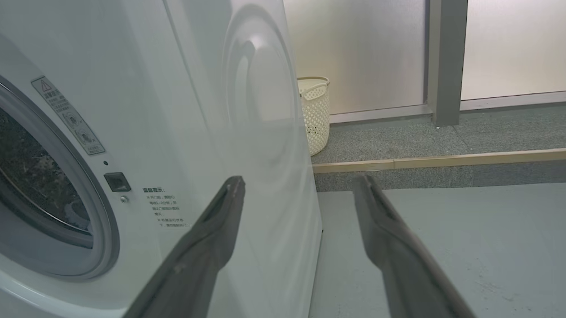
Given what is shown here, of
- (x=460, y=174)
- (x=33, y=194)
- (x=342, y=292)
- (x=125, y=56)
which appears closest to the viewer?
(x=125, y=56)

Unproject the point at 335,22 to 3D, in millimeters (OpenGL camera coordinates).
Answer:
(192, 511, -993)

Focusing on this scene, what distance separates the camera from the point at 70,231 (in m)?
0.501

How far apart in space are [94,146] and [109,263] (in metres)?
0.191

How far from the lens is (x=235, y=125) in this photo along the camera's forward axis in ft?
1.103

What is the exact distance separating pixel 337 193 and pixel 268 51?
0.675 metres

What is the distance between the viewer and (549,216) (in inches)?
28.01

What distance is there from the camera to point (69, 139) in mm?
289

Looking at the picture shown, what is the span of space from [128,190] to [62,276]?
0.268 meters

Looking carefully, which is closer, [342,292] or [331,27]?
[342,292]

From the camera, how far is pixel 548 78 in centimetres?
94.6

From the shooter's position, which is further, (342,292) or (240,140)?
(342,292)

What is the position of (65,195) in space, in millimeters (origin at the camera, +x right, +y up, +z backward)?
(-385, -65, -506)

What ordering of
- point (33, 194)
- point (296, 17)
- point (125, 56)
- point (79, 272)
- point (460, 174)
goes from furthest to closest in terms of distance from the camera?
point (296, 17) > point (460, 174) > point (33, 194) > point (79, 272) > point (125, 56)

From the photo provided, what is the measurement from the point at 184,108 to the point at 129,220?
0.547 feet

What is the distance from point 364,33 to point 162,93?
3.161 feet

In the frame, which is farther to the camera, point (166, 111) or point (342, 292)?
point (342, 292)

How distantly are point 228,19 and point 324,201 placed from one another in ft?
2.496

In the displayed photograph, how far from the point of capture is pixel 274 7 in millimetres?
482

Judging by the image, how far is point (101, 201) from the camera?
32.3cm

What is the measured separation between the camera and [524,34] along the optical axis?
0.889m

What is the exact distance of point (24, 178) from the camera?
0.499 metres

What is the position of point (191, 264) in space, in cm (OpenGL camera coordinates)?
(-2.4, -2.7, -7.4)
